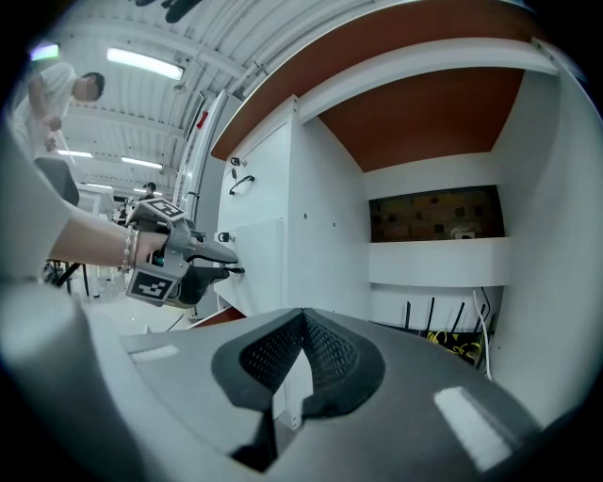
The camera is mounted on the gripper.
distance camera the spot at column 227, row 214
About 35.1 centimeters
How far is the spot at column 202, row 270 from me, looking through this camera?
About 22.0 centimeters
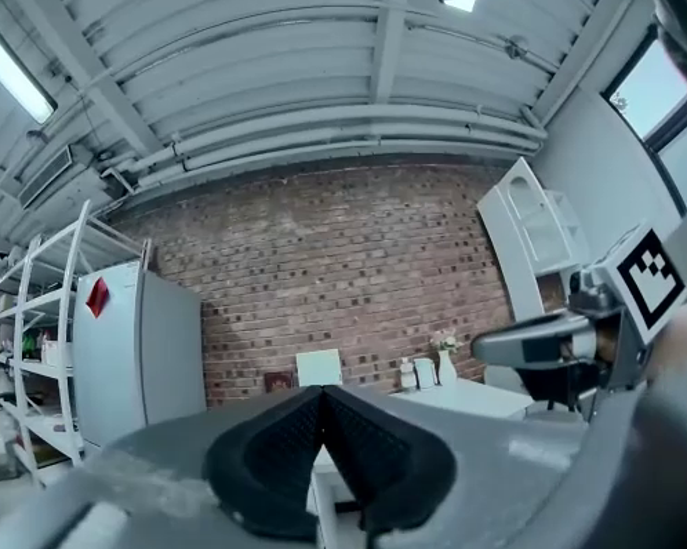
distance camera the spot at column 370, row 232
About 138.3 centimeters
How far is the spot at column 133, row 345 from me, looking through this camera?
About 53.2 centimeters
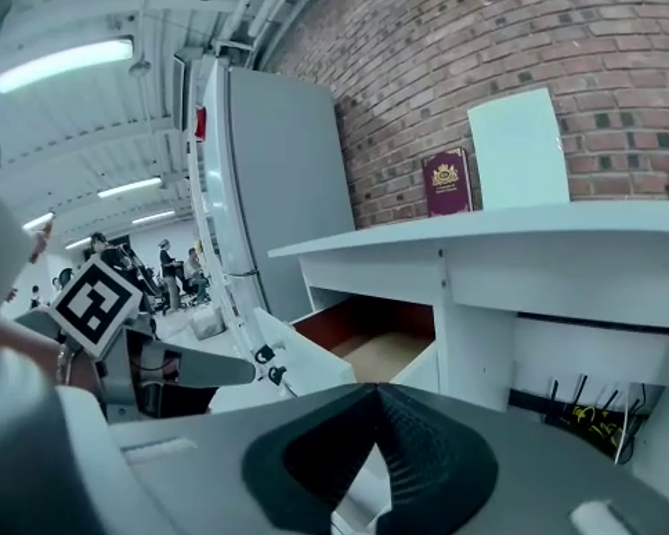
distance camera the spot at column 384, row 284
About 25.0 centimeters
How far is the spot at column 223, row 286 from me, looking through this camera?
About 111.1 centimeters
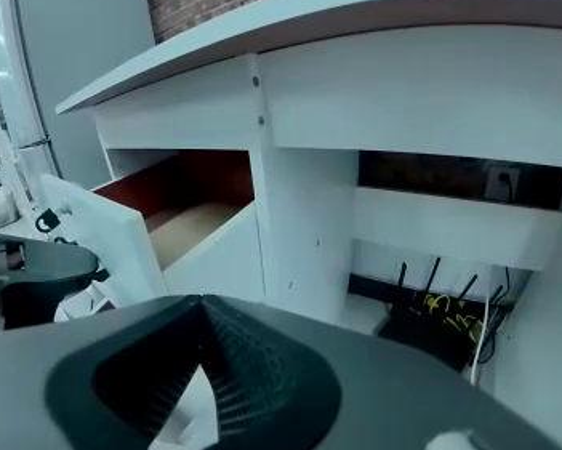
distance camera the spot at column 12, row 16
About 20.7 centimeters
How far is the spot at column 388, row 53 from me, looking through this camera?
About 12.7 centimeters
